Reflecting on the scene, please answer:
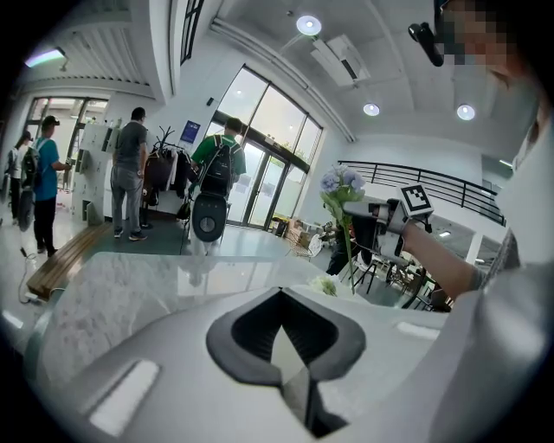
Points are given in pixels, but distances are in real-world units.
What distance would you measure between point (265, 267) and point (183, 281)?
15.34 inches

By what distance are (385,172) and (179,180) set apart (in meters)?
5.771

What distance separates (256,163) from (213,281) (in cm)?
357.4

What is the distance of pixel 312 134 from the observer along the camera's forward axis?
162.14 inches

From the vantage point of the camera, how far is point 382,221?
22.0 centimetres

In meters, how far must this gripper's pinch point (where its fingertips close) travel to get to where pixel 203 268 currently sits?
0.496

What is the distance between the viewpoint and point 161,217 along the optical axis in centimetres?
222.3

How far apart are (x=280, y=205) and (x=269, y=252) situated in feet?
6.609

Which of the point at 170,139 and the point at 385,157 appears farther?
the point at 385,157

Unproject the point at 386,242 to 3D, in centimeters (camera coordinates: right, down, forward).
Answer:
(21.3, 3.9, 21.2)

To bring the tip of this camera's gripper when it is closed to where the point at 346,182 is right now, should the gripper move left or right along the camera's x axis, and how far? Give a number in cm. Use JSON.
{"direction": "right", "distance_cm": 14.5}

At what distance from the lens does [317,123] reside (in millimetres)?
4020

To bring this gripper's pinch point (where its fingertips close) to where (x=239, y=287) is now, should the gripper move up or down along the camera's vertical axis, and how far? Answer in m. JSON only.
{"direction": "down", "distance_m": 0.191}

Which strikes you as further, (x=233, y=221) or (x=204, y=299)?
(x=233, y=221)

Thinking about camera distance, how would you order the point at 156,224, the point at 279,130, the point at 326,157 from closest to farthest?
the point at 156,224 < the point at 279,130 < the point at 326,157

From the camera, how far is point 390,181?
3.384 metres

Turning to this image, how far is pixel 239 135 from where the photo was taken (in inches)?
114.50

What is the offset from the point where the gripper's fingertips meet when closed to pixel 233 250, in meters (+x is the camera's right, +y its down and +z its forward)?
(-0.816, 0.448, 2.152)

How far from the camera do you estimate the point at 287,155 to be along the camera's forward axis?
378.7cm

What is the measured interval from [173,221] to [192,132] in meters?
1.919

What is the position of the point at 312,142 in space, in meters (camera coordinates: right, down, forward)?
(1.272, -2.950, 4.262)

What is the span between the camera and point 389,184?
3393 millimetres

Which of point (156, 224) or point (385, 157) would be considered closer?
point (156, 224)

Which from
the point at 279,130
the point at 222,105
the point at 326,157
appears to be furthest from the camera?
the point at 326,157

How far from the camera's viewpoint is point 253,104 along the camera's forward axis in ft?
9.036

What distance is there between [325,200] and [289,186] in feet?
13.750

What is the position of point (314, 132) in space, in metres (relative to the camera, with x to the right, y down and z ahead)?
(1.341, -3.314, 4.160)
